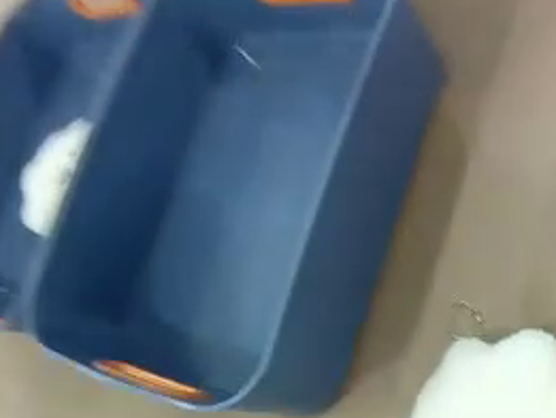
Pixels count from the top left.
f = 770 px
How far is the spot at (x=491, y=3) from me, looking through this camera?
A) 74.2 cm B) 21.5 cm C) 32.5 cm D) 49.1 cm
D
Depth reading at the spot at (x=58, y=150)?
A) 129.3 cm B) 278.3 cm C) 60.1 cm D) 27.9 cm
C
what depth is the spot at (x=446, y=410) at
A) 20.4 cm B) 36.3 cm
B
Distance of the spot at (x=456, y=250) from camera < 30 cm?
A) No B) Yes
A
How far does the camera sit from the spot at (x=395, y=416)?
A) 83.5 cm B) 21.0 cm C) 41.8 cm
C
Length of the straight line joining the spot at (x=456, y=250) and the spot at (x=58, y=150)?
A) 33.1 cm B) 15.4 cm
A
